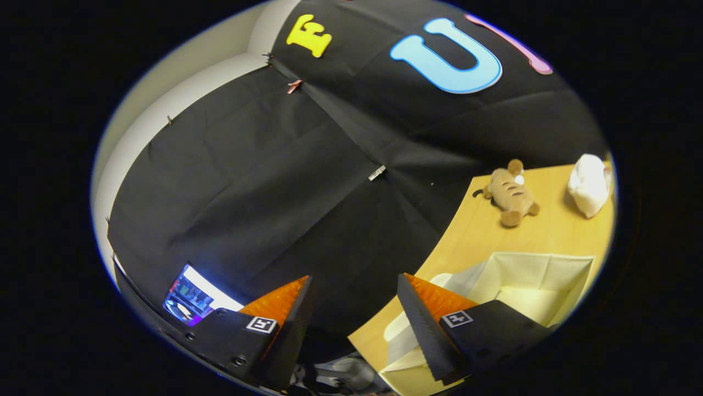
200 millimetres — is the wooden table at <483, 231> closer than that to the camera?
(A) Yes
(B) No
B

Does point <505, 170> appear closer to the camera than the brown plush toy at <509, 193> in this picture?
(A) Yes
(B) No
B

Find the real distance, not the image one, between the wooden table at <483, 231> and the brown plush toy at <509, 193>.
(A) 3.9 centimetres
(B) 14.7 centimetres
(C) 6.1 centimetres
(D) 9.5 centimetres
B

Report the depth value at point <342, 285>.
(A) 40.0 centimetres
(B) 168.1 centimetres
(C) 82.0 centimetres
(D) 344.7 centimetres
C

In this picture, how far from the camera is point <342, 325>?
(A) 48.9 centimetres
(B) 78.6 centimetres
B

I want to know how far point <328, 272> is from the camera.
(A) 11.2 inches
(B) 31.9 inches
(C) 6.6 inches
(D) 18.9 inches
B

